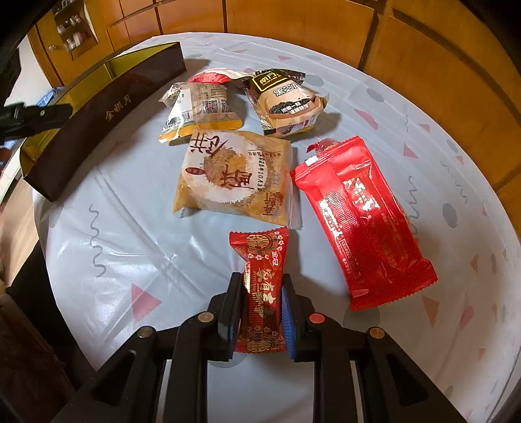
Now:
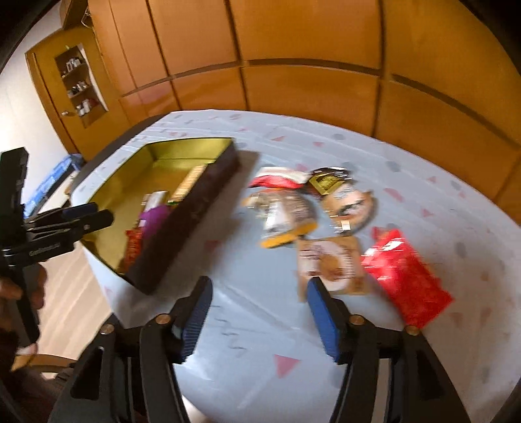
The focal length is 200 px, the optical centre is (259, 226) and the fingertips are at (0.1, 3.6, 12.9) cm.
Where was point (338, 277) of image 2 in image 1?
[236, 183]
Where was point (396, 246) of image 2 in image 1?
[354, 159]
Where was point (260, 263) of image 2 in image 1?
[152, 163]
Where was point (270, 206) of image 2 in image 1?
[179, 95]
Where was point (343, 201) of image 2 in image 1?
[281, 98]
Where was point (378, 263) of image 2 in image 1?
[318, 178]
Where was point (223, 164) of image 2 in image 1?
[161, 66]
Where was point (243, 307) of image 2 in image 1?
[117, 215]
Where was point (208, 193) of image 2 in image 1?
[133, 93]
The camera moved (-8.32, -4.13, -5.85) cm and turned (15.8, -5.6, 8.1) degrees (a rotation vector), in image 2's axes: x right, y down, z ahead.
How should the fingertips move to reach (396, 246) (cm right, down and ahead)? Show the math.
In image 1: (354, 159)
Lens distortion: too large to triangulate
Depth ≈ 18.1 cm
Right of the camera ≈ 15.0 cm
Down from the camera ≈ 2.2 cm
From the fingertips = (right, down, depth) - fingertips = (15.0, 2.2, 18.1) - (0.1, 3.6, 12.9) = (14.9, -1.4, 5.2) cm
Between the fingers? no
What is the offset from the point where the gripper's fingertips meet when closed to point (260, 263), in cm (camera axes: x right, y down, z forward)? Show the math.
In image 1: (152, 163)
Lens distortion: too large to triangulate
Depth ≈ 22.5 cm
Right of the camera = (x - centre x) × depth / focal length = (260 - 259) × 22.5 / 200 = 0.1 cm
Down from the camera = (y - centre y) × depth / focal length = (263 - 226) × 22.5 / 200 = 4.2 cm
From the fingertips = (right, down, depth) - fingertips = (0.1, 4.2, 22.5) - (0.1, 3.6, 12.9) = (0.0, 0.6, 9.6) cm
Between the fingers? no
